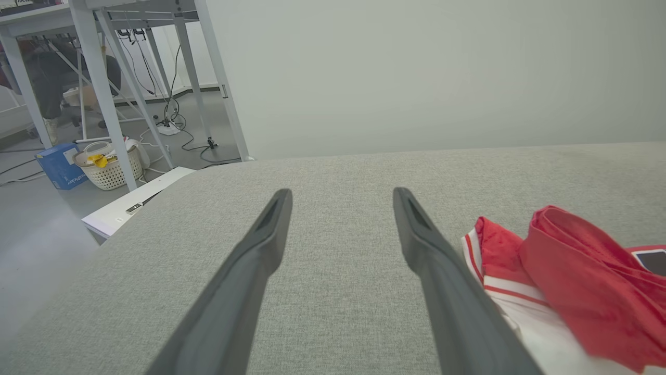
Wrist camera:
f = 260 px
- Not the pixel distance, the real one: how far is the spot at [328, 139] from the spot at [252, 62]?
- 0.249 m
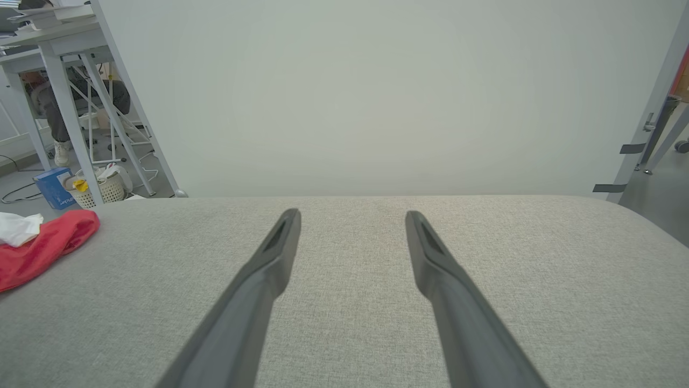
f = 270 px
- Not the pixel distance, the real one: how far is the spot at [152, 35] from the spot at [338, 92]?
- 0.439 m
